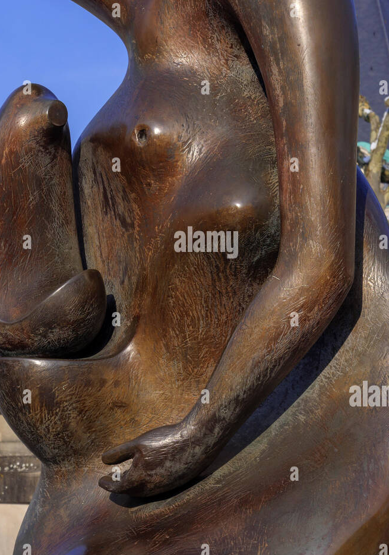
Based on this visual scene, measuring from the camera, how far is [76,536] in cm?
245

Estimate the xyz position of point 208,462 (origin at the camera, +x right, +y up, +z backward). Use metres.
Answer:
(0.03, -0.42, -2.32)

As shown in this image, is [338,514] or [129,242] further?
[129,242]

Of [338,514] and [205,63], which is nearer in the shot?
[338,514]

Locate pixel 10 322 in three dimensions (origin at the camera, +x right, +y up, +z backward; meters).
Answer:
(-0.45, -0.11, -2.53)

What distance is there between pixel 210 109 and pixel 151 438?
84cm

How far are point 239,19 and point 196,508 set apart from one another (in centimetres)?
116

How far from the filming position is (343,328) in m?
2.44

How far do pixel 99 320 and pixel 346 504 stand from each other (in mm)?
764

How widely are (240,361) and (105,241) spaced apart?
0.67m

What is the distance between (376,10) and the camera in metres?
35.0

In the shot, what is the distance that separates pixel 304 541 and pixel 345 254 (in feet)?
2.05

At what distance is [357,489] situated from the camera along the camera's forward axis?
224 cm

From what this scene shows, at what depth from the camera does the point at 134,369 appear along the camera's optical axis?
258cm

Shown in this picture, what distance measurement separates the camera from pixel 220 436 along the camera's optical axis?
7.47ft

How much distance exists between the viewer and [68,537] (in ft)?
8.11

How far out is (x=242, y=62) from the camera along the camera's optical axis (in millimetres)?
2591

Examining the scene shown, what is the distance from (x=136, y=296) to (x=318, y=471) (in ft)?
2.21

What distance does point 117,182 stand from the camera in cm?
269

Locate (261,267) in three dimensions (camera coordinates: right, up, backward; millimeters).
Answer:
(161, 25, -2469)
